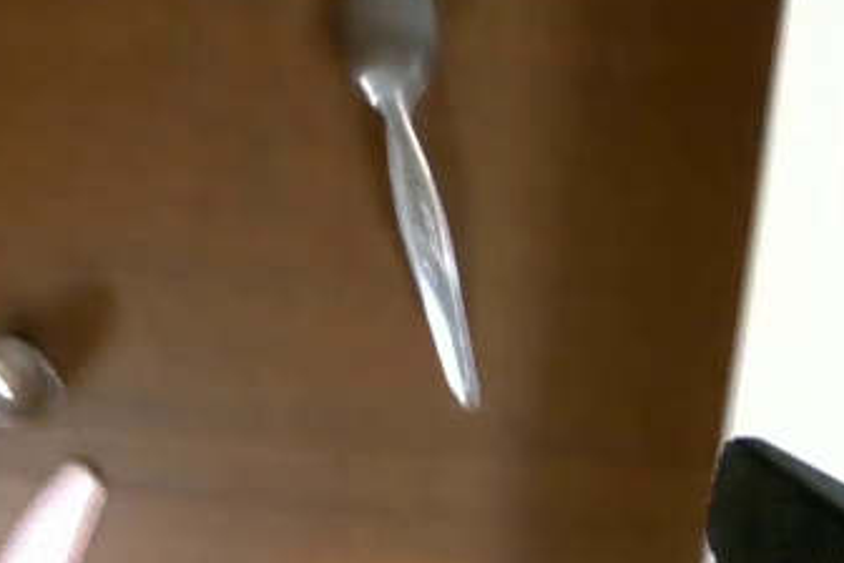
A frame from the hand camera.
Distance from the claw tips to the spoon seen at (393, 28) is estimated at 15.2 cm.
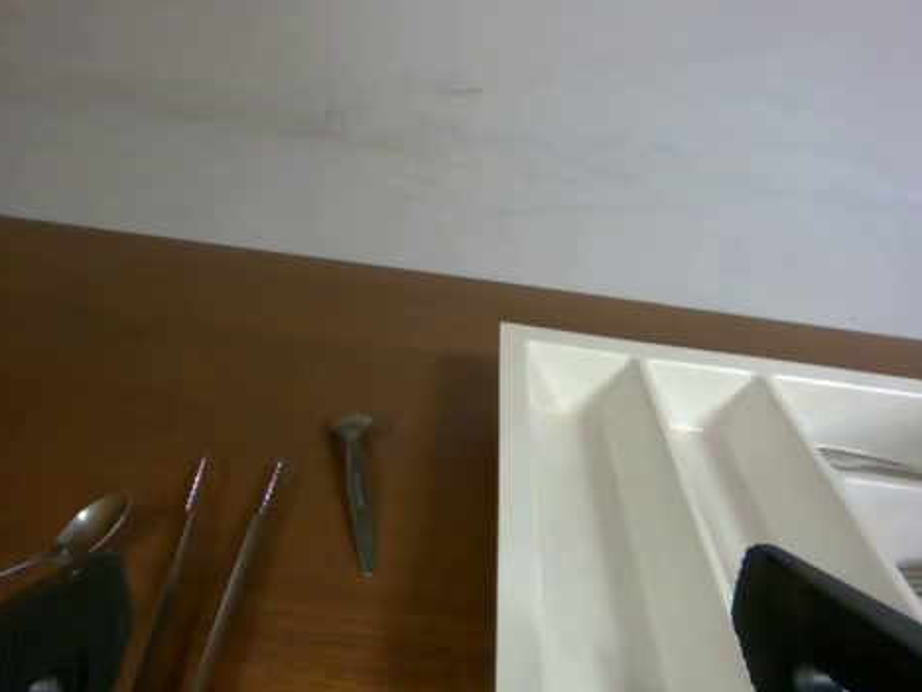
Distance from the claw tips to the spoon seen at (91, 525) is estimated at 27.2 cm.
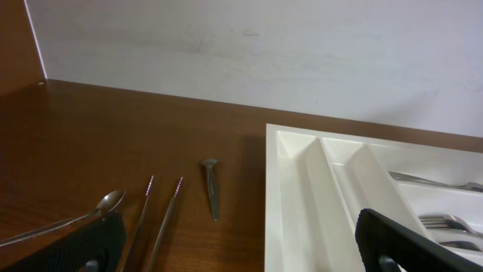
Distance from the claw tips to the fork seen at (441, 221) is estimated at 37.3 cm.
